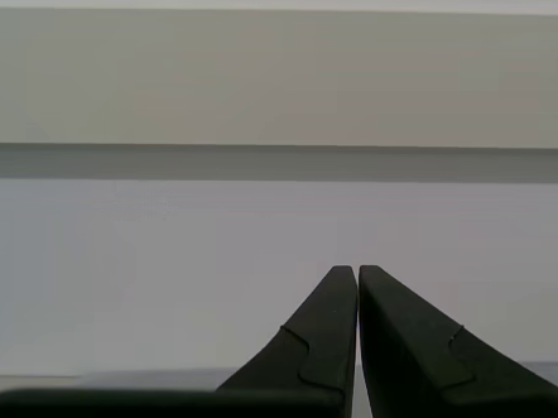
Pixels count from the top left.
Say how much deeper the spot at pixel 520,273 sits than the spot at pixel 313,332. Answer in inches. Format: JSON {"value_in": 19.5}
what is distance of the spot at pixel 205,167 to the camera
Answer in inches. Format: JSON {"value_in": 21.1}
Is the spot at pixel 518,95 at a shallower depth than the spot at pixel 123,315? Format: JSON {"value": true}
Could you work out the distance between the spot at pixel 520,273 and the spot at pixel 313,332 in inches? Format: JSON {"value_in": 22.5}
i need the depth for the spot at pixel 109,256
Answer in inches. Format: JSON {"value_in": 22.7}
